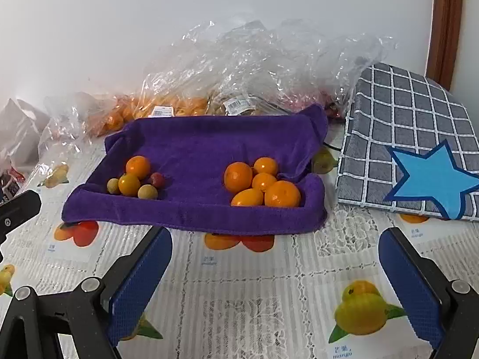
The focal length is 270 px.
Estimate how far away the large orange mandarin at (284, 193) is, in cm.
31.5
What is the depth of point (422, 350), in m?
0.175
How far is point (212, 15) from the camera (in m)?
0.517
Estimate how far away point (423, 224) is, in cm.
29.8
